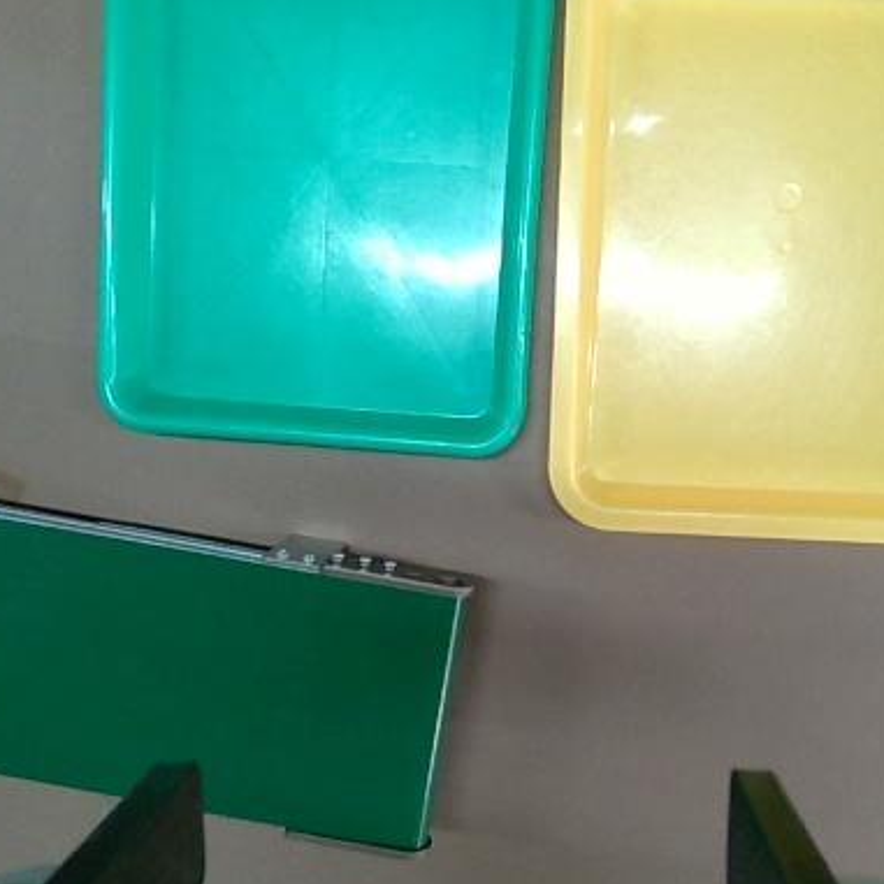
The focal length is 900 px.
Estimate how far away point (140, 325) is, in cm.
54.0
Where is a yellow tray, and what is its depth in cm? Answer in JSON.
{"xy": [808, 112], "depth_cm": 51.5}
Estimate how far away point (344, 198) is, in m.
0.532
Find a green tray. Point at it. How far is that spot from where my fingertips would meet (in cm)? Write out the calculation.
Where the fingertips would meet: at (473, 792), depth ≈ 16.4 cm
Green tray: at (328, 68), depth ≈ 52.3 cm
Ahead = object depth - fingertip depth = 52.3 - 16.4 = 35.9 cm
Right of the fingertips ≈ -10.9 cm
Down from the fingertips ≈ -29.2 cm
Total distance = sqrt(ahead^2 + right^2 + down^2) = sqrt(35.9^2 + (-10.9)^2 + (-29.2)^2) = 47.5 cm
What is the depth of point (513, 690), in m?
0.565
